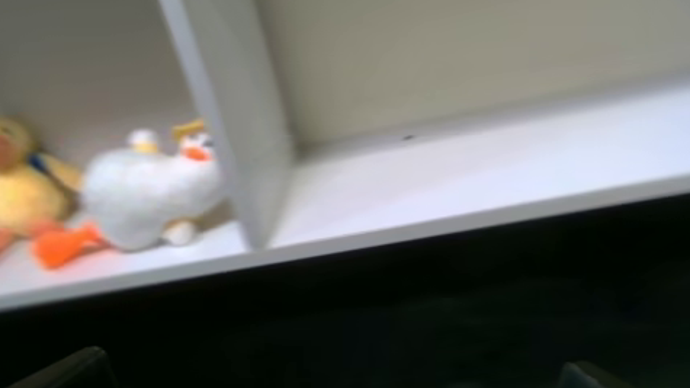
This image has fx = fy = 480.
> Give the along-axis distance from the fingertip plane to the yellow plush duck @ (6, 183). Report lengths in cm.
30.1 cm
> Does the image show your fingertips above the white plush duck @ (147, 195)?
nope
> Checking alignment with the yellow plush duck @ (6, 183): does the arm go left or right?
left
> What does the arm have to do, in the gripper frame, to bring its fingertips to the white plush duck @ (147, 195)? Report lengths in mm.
left: 141 mm; down: 73 mm; forward: 227 mm
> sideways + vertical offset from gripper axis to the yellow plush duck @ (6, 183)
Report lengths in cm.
left: 30.0 cm; down: 9.9 cm
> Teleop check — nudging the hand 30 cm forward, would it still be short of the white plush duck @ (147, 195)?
nope
